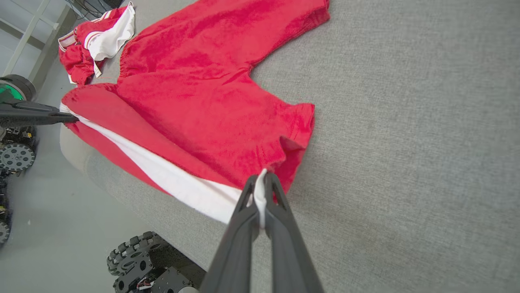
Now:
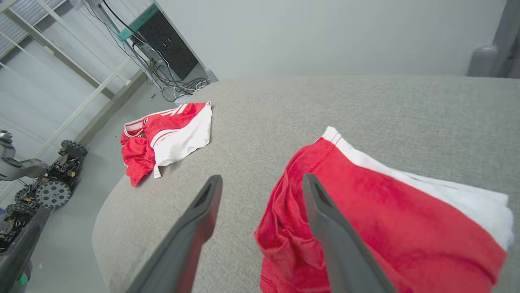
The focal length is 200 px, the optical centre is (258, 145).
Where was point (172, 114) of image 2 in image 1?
[99, 19]
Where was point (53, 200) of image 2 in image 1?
[18, 163]
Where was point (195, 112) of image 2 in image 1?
[120, 15]
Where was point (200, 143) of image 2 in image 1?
[126, 36]
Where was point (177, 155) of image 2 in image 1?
[110, 51]
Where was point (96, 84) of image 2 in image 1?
[20, 34]
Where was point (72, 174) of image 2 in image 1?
[28, 135]
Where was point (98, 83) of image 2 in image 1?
[22, 32]
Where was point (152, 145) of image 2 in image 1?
[85, 46]
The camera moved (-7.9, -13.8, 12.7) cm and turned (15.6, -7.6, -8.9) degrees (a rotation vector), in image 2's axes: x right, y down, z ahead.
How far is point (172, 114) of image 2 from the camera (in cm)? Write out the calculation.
Same point in image 1: (99, 19)
Lens distortion: too large to triangulate
Depth ~ 44.0 cm
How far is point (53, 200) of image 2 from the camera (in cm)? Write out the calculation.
Same point in image 1: (18, 163)
Lens distortion: too large to triangulate
Depth ~ 139.6 cm
